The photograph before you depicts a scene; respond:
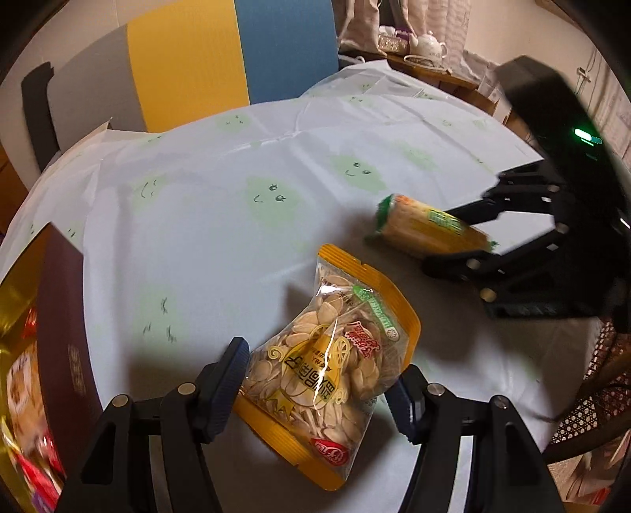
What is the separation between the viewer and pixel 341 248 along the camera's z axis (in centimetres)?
16.2

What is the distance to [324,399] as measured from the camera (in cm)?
8.4

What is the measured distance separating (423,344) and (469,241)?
72 mm

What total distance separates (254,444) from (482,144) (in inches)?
19.14

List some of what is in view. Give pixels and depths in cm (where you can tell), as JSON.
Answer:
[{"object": "teapot", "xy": [427, 43]}, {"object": "cracker pack", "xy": [426, 224], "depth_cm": 13.8}, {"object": "wicker chair", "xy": [592, 395]}]

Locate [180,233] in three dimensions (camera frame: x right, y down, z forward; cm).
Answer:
(-10.0, -3.2, 16.7)

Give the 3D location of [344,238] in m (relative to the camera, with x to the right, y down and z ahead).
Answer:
(0.024, -0.025, 0.167)

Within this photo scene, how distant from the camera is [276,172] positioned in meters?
0.208

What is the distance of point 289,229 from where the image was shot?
0.171 metres

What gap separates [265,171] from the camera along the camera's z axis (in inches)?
8.19

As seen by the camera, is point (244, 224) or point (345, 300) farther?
point (244, 224)

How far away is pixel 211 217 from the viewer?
176 mm

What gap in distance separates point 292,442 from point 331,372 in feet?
0.111

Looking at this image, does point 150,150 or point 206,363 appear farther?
point 150,150

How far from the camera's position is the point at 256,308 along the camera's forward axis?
0.138 m

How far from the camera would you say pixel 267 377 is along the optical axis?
9.4 centimetres

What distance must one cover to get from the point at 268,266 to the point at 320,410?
9.6 cm
